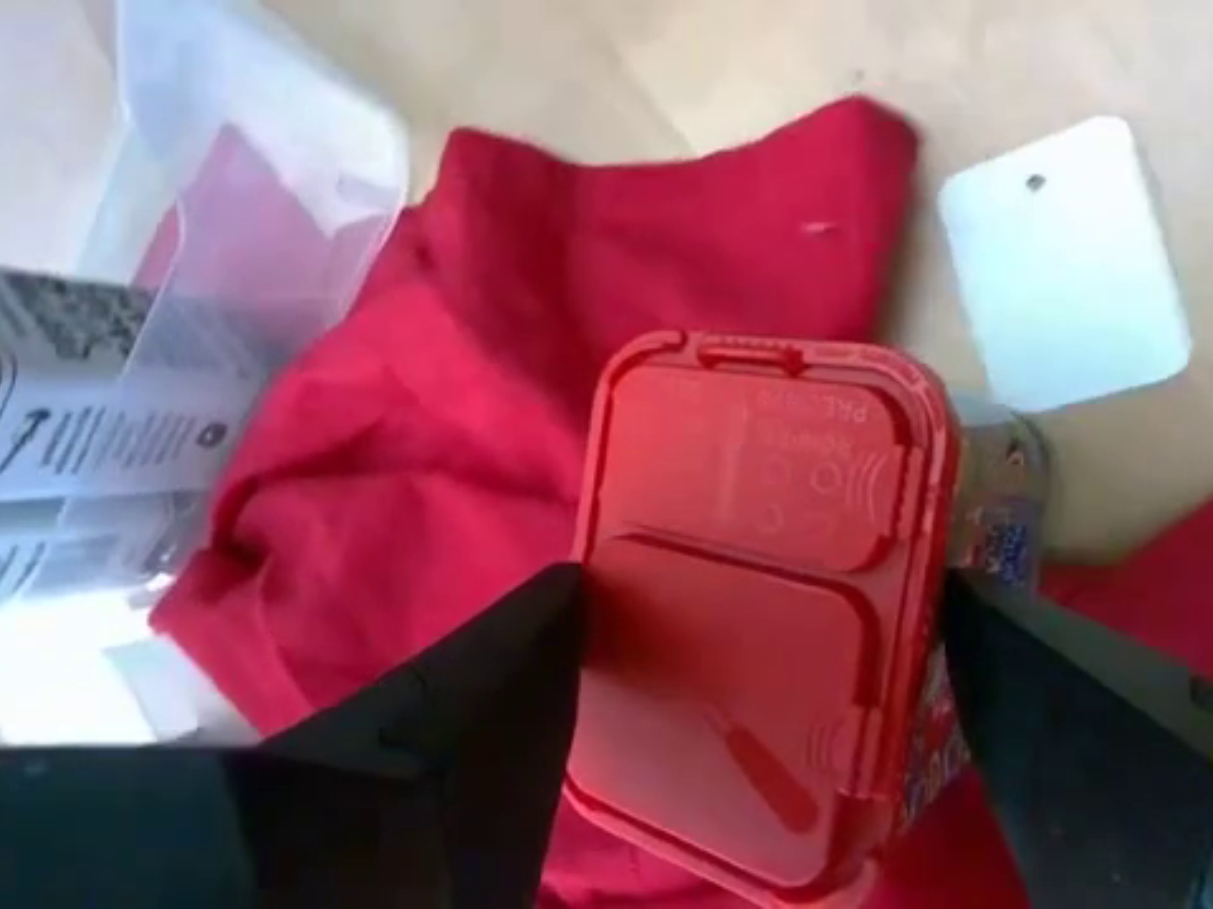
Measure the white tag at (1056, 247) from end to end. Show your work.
Real span ≈ 5.0 cm
Endpoints: (1027, 148), (1100, 395)
Span in the image = √((1100 - 1027)² + (395 - 148)²) = 258 px
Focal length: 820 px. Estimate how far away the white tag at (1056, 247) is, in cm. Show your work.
Distance from the camera = focal length · real span / span in the image = 820 · 5.0 / 258 = 15.9 cm
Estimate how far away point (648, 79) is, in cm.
19.6
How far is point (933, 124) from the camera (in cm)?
16.8
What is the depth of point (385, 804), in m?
0.05
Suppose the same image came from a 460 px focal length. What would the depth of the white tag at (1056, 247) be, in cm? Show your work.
Distance from the camera = focal length · real span / span in the image = 460 · 5.0 / 258 = 8.9 cm
